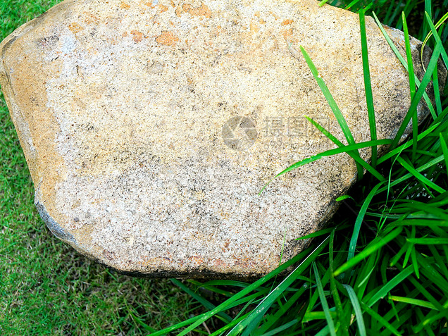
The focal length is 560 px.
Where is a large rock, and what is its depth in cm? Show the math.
Location: (193, 121)
Edges: (17, 128), (422, 103)
Apparent span = sqrt((422 - 17)**2 + (128 - 103)**2) = 406 px
True span ~ 68.0 cm
Distance = focal length * true span / apparent span = 560 * 68.0 / 406 = 93.8 cm
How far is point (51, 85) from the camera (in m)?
0.951
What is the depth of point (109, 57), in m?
0.952
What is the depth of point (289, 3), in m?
0.967
